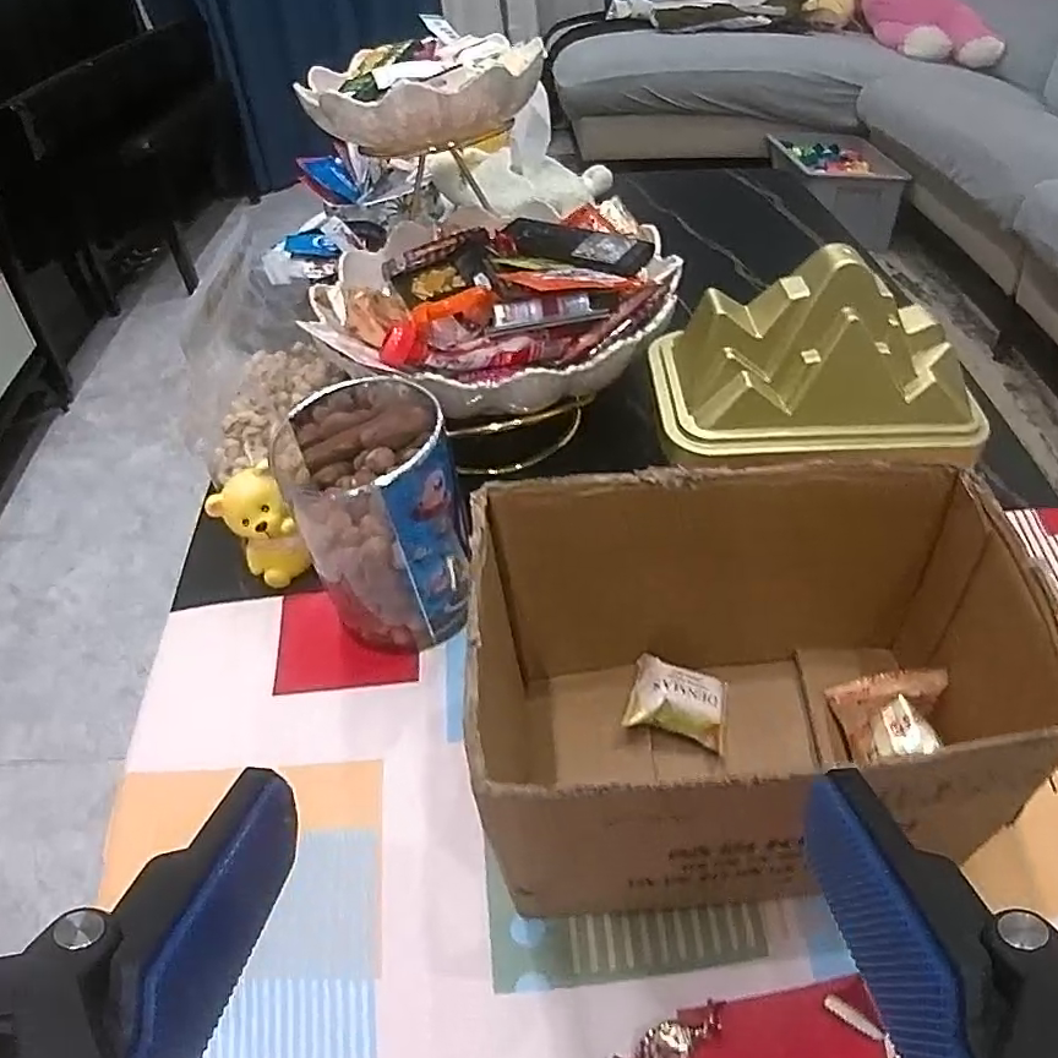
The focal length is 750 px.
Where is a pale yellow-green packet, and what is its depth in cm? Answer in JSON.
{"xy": [676, 705], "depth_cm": 37.6}
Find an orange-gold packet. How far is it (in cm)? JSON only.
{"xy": [888, 716], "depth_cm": 34.2}
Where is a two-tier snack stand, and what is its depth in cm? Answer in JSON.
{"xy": [490, 284], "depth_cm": 54.1}
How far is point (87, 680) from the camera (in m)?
0.979
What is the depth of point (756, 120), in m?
1.586
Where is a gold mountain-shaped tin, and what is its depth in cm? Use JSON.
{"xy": [814, 374], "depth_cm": 39.1}
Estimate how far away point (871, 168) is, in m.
1.470
